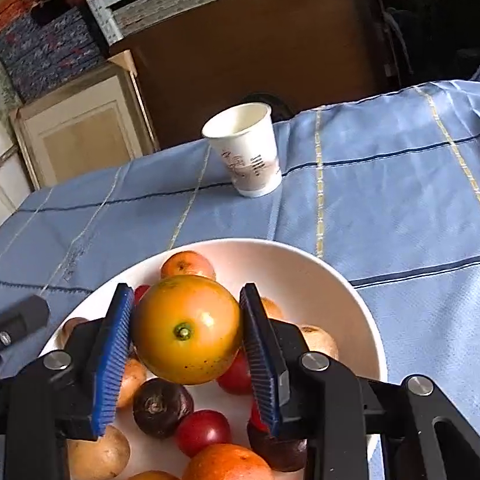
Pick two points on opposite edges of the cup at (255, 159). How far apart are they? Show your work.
True span: about 10.5 cm
Edges: (229, 107), (272, 192)
Apparent span = sqrt((272 - 229)^2 + (192 - 107)^2) = 95 px
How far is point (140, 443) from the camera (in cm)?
20.3
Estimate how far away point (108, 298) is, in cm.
30.5
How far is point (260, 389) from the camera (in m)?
0.08
